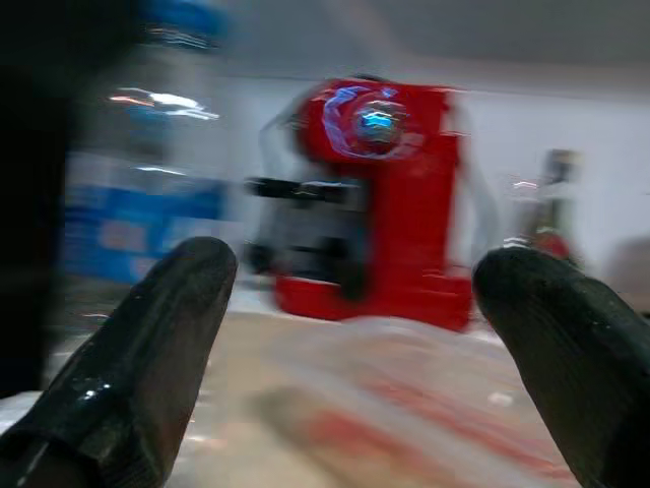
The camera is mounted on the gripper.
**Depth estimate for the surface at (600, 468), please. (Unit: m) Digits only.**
0.064

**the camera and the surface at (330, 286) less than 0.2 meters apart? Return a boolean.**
false

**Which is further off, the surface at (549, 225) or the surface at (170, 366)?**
surface at (549, 225)

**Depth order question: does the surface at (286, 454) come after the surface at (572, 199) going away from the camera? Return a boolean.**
false

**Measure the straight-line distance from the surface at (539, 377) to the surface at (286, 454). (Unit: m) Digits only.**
0.157

